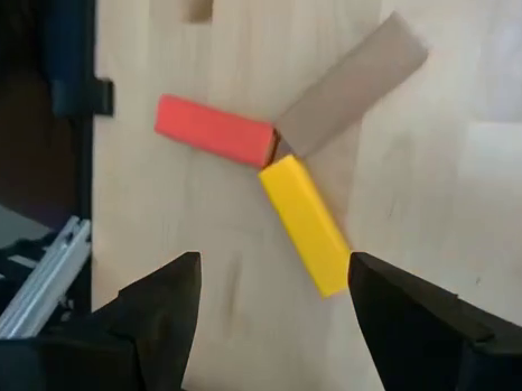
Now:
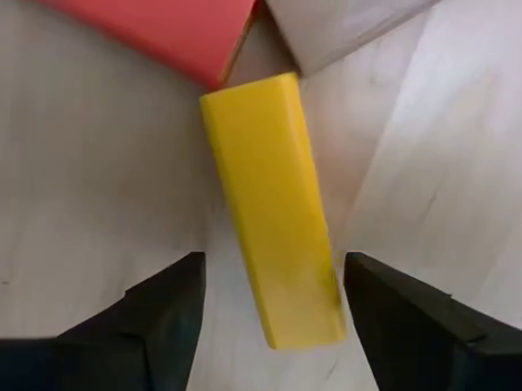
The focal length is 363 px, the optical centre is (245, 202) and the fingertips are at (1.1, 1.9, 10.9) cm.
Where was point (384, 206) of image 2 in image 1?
[366, 215]
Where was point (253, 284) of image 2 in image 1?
[306, 268]
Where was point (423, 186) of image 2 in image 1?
[385, 202]
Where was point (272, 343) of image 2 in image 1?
[320, 292]
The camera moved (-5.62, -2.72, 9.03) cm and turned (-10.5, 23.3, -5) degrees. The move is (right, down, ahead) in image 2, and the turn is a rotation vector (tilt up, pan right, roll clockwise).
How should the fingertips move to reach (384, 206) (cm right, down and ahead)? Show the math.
Match in image 1: (366, 215)
Lens distortion: small
Without the rotation = (366, 215) rotated by (10.5, -23.3, 5) degrees = (216, 152)
Parallax in x = 216 - 384 = -168 px
Pixels from centre = 216 - 245 = -29 px
Depth = (focal length * move right - pixels from centre * move ahead) / parallax = (363 * (-5.62) - (-29) * 9.03) / (-168) = (-2040.06 - (-261.87)) / (-168) = -1778.19 / (-168) = 10.6 cm
Right of the camera = (x - centre x) * depth / focal length = (384 - 245) * 10.6 / 363 = 4.1 cm
Down from the camera = (y - centre y) * depth / focal length = (206 - 202) * 10.6 / 363 = 0.1 cm
Offset = (right, down, depth) - fingertips = (4.1, 0.1, 10.6) - (1.1, 1.9, 10.9) = (3.0, -1.8, -0.3) cm
Between the fingers? maybe
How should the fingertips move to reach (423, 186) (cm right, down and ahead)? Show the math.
Match in image 1: (385, 202)
Lens distortion: small
Without the rotation = (385, 202) rotated by (10.5, -23.3, 5) degrees = (234, 142)
Parallax in x = 234 - 423 = -189 px
Pixels from centre = 234 - 245 = -11 px
Depth = (focal length * move right - pixels from centre * move ahead) / parallax = (363 * (-5.62) - (-11) * 9.03) / (-189) = (-2040.06 - (-99.33)) / (-189) = -1940.73 / (-189) = 10.3 cm
Right of the camera = (x - centre x) * depth / focal length = (423 - 245) * 10.3 / 363 = 5.1 cm
Down from the camera = (y - centre y) * depth / focal length = (186 - 202) * 10.3 / 363 = -0.5 cm
Offset = (right, down, depth) - fingertips = (5.1, -0.5, 10.3) - (1.1, 1.9, 10.9) = (4.0, -2.4, -0.6) cm
Between the fingers? no
